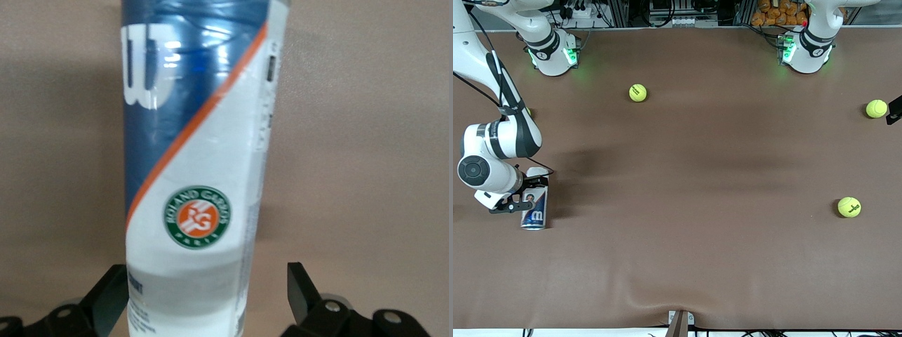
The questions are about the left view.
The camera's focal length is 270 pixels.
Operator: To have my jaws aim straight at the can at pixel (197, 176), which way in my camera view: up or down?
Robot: Up.
